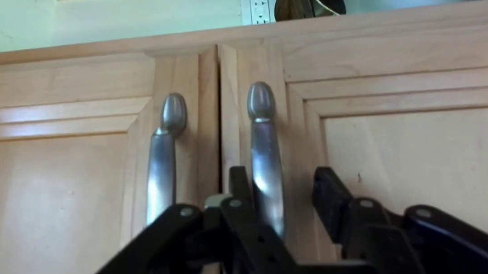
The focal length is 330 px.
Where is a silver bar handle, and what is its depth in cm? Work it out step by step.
Position in the image: (265, 155)
Endpoints: (251, 161), (280, 159)
Apparent size = sqrt((280 - 251)**2 + (161 - 159)**2) = 29 px
Physical size ~ 1.4 cm
Depth = focal length * physical size / apparent size = 330 * 1.4 / 29 = 15.9 cm
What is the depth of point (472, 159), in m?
0.177
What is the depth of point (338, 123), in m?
0.192
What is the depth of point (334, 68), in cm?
19.6
